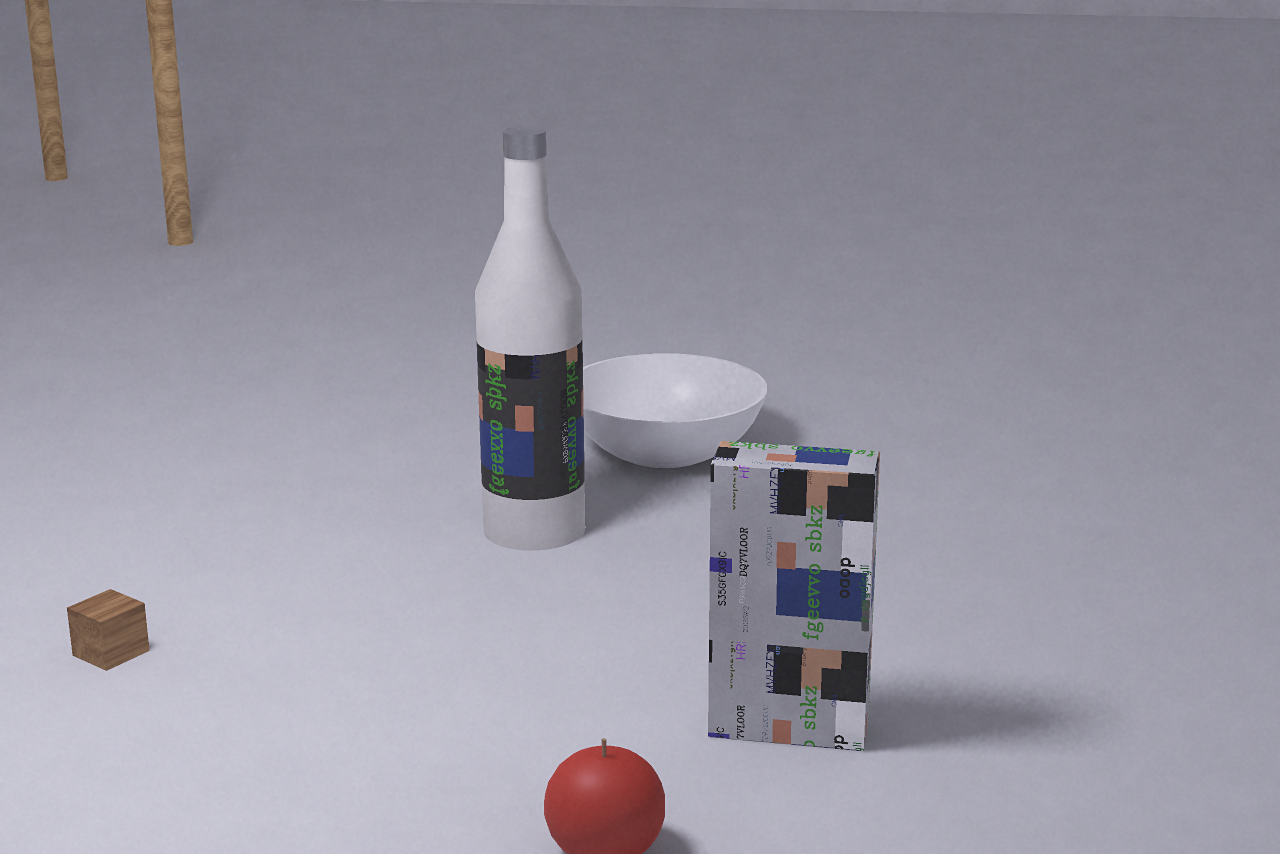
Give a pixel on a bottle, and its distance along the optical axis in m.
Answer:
(530, 366), 1.370 m

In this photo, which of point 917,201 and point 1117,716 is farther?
point 917,201

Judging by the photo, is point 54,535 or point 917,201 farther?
point 917,201

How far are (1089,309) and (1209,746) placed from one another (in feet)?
2.836

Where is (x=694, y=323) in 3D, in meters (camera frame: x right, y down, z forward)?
(0.054, -0.102, 1.919)

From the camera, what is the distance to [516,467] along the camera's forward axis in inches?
55.05

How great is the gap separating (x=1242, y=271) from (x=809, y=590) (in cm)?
113.2

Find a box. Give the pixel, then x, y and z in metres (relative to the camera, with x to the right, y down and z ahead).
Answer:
[791, 593], at (0.087, 0.096, 1.124)

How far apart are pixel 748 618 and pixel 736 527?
58mm

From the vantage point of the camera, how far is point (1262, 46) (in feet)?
10.966

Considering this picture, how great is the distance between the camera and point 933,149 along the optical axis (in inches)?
103.26

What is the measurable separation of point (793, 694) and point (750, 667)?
3.0 cm

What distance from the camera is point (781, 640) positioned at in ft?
3.728

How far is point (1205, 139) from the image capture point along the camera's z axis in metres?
2.673

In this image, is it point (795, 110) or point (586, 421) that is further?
point (795, 110)

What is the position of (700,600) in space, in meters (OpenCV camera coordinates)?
(0.042, 0.119, 1.343)

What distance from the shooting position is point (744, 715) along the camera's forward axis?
115.8cm

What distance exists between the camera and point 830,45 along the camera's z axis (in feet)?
11.050

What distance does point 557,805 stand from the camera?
3.352 feet
